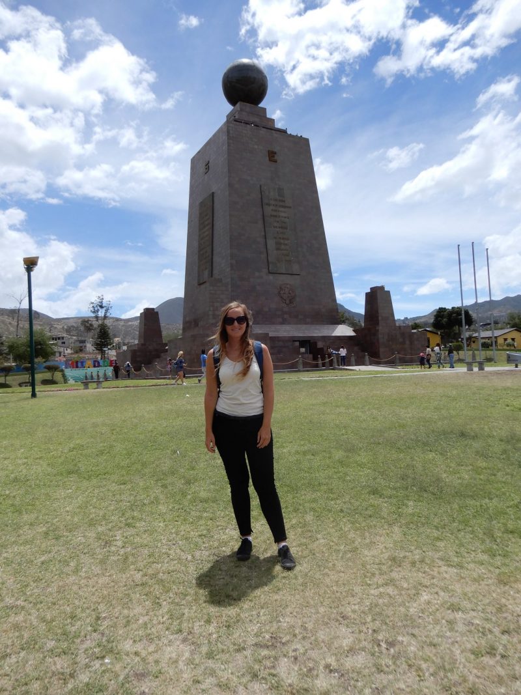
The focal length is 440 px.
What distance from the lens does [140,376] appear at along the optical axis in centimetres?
2695

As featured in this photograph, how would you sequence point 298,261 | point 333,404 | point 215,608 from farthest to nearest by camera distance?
point 298,261
point 333,404
point 215,608

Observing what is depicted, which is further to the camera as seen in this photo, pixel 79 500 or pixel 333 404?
pixel 333 404

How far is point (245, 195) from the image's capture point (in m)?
25.2

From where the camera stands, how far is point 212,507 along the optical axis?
13.0ft

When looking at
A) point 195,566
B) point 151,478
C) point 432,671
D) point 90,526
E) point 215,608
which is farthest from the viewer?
point 151,478

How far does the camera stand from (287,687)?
1.87 m

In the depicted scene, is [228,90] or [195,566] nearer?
[195,566]

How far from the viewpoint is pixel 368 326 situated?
83.5 ft

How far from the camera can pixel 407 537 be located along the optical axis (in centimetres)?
322

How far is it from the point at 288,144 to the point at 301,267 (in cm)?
790

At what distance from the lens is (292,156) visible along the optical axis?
89.4ft

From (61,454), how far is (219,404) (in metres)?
3.69

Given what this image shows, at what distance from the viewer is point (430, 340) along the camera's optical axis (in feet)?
184

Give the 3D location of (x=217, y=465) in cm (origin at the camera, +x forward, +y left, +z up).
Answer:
(512, 50, -137)

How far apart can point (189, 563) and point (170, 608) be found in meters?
0.52

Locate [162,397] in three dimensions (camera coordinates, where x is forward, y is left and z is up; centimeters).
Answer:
(1169, 260, -133)

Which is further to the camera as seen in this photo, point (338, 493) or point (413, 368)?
point (413, 368)

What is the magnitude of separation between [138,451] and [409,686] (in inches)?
180

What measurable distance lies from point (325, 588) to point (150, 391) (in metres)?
12.3

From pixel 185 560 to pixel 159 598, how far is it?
47 centimetres

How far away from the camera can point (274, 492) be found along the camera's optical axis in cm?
308

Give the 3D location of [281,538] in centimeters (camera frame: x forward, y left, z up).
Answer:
(303, -14, -131)
